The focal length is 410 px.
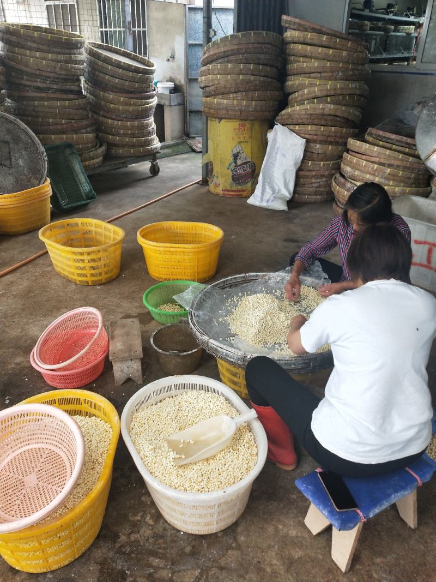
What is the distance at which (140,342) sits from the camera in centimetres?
201

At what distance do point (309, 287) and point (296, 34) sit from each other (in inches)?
126

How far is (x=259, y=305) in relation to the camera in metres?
2.05

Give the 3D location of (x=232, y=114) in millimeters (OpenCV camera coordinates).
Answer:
(157, -1918, 4504)

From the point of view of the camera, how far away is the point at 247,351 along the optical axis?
182 cm

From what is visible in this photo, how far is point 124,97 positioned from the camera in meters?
4.88

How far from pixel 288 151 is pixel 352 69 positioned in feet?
3.24

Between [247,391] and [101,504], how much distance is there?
2.68ft

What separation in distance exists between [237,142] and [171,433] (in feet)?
12.6

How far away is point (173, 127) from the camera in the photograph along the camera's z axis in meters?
8.00

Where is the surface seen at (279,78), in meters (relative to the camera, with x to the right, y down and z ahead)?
(0.71, -2.47, 4.82)

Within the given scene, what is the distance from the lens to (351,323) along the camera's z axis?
110cm

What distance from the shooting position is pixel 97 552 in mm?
1354

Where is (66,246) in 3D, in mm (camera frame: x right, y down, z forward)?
(-1120, -330, 3059)

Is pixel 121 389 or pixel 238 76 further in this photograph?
pixel 238 76

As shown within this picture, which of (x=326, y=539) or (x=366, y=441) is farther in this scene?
(x=326, y=539)

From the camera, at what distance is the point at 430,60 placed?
4543 mm

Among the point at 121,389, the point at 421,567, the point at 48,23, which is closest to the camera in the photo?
the point at 421,567

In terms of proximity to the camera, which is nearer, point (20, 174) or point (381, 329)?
point (381, 329)

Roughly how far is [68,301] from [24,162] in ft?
6.01

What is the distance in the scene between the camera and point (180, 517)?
4.45 ft

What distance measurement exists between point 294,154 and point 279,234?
1.12m

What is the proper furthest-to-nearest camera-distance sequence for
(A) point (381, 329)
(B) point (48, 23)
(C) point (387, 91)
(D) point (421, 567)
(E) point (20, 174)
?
(B) point (48, 23)
(C) point (387, 91)
(E) point (20, 174)
(D) point (421, 567)
(A) point (381, 329)
